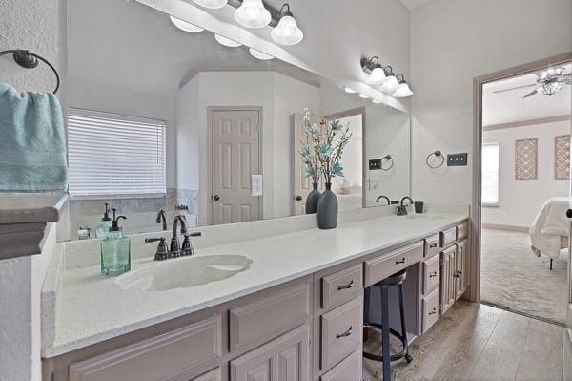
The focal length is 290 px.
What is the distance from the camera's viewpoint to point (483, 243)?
5.07m

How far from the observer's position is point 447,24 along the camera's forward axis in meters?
2.88

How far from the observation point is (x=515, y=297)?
2711mm

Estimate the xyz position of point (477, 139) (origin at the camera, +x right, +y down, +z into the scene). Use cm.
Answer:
(178, -47, 267)

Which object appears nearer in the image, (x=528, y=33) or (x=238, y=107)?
(x=238, y=107)

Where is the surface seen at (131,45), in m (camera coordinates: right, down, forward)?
(-0.66, -0.62, 1.22)

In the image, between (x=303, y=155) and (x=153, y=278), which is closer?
(x=153, y=278)

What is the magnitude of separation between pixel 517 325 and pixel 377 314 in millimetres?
1133

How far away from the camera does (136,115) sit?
123cm

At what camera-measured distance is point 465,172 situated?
108 inches

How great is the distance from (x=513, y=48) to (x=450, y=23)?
0.66 meters

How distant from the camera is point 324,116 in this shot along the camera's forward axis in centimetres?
201

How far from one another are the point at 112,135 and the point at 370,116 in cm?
215

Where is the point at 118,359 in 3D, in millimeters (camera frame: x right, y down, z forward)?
(-376, 379, 644)

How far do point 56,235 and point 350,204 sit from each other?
187 cm

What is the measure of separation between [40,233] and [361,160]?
2.34 m

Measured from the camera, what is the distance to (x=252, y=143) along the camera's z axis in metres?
1.60

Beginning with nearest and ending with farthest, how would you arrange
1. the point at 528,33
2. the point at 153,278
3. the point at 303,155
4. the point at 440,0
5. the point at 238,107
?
the point at 153,278 < the point at 238,107 < the point at 303,155 < the point at 528,33 < the point at 440,0

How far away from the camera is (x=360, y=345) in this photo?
1343mm

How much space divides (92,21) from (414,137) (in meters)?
2.92

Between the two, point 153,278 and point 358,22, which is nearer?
point 153,278

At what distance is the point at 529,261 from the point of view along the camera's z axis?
12.8 feet

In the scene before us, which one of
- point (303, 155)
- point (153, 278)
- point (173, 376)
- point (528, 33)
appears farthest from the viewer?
point (528, 33)
